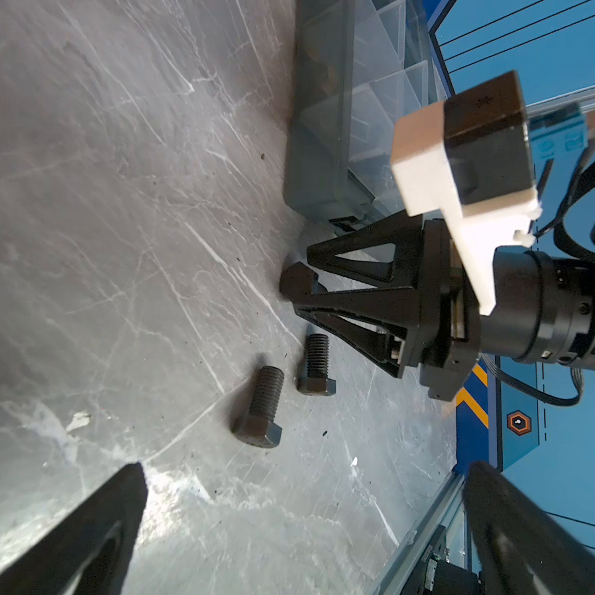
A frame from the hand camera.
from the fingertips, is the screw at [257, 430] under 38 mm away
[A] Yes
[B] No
[B]

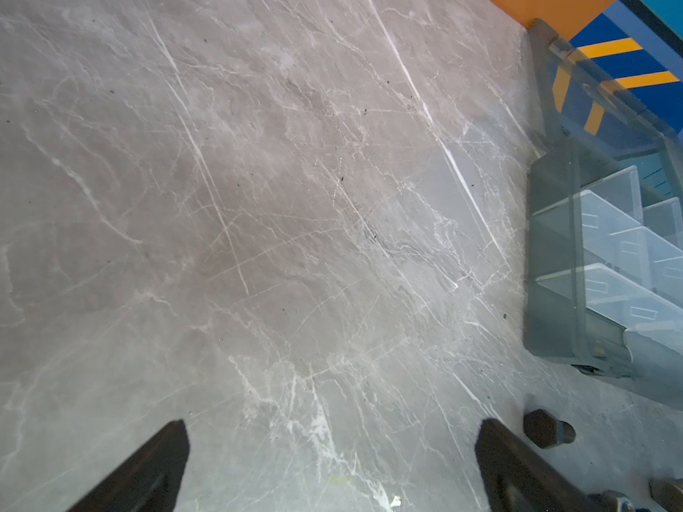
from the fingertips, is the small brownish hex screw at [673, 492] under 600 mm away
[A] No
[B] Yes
[B]

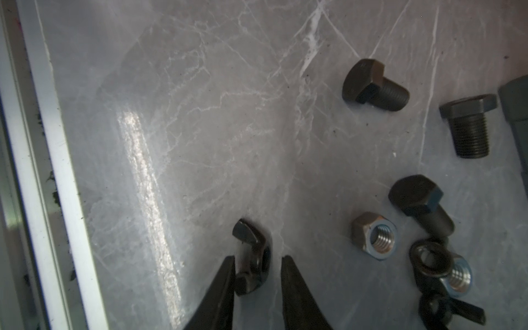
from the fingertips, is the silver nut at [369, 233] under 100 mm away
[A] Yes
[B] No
[A]

